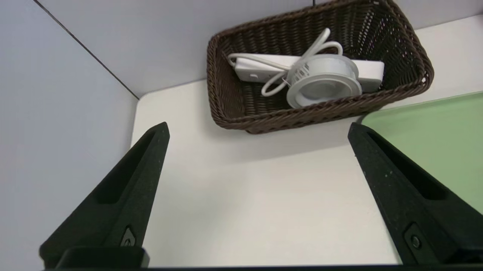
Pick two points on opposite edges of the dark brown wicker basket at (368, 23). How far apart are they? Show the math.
Actual size ≈ 29.8 cm
Opposite edges: (207, 86), (419, 43)
Size in the image = √((419 − 207)² + (86 − 43)²) = 216 px
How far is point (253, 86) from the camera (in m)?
0.468
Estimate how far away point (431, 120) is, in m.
0.372
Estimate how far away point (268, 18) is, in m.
0.409
